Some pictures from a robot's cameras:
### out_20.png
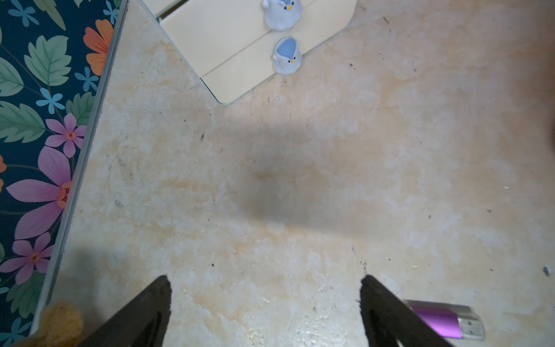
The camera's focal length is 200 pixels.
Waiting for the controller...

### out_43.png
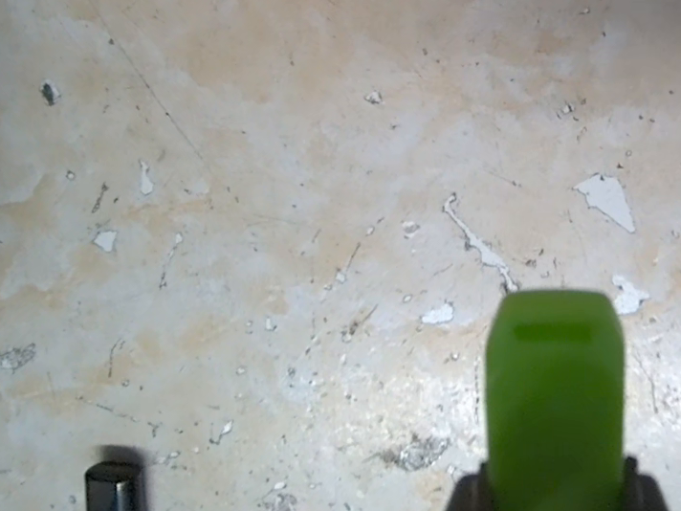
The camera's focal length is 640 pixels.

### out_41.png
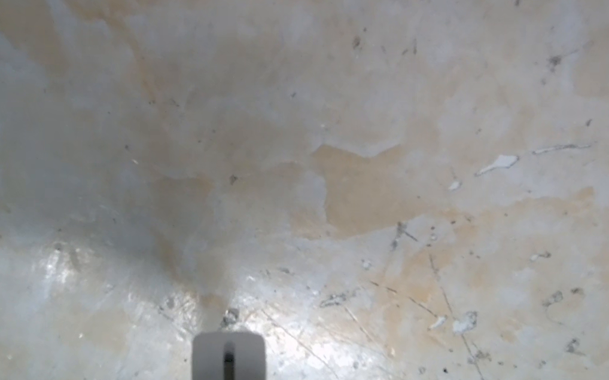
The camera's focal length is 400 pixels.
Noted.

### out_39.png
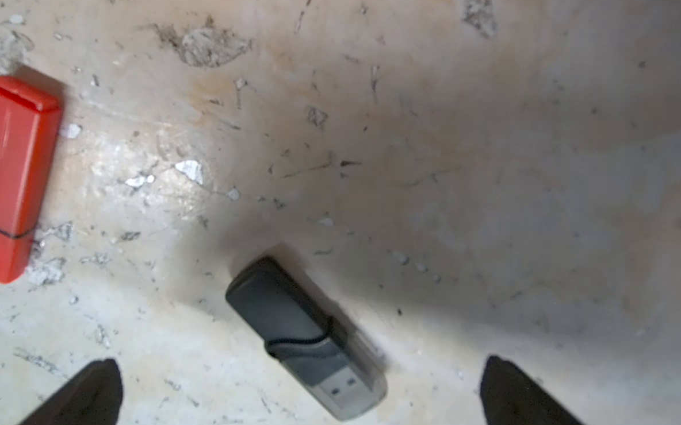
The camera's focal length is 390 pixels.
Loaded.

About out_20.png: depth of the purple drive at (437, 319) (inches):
6
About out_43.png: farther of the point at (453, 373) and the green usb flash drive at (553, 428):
point at (453, 373)
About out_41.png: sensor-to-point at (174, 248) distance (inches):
5
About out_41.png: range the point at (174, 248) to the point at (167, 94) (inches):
2
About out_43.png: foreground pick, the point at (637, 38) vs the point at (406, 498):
point at (637, 38)
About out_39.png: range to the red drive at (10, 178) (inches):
4
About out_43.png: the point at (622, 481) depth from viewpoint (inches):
3
